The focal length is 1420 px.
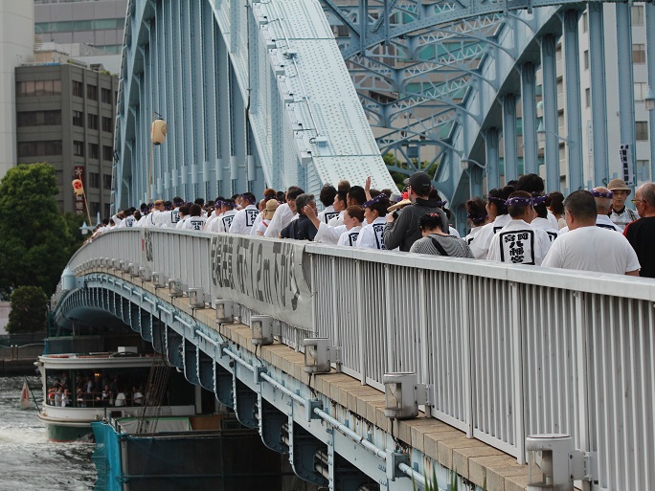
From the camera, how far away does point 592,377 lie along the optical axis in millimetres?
5876

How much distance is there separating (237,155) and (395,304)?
102 feet

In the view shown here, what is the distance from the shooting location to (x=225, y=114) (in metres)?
41.7

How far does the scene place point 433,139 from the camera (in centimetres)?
4183

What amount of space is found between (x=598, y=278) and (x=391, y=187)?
736 inches

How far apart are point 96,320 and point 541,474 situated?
51.8 meters

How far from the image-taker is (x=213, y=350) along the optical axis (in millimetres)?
18165

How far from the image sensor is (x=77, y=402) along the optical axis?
48429mm

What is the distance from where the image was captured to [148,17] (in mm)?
53688

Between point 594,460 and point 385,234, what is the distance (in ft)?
16.0

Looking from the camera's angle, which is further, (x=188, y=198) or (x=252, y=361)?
(x=188, y=198)

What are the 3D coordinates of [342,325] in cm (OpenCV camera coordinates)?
(11, 62, 1092)

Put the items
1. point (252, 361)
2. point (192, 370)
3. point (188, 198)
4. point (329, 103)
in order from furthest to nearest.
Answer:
1. point (188, 198)
2. point (329, 103)
3. point (192, 370)
4. point (252, 361)

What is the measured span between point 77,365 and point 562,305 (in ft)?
143

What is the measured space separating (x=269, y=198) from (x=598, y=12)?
15420mm

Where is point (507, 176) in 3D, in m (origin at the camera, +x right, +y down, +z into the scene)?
(4.41, -1.69, 34.96)

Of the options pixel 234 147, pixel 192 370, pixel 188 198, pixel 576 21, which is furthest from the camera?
pixel 188 198

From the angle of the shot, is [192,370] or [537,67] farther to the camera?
[537,67]

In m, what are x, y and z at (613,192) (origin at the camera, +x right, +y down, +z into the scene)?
(2.16, -0.40, 10.76)

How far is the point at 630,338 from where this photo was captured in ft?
17.8

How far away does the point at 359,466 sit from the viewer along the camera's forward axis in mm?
9657

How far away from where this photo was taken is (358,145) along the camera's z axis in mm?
25550
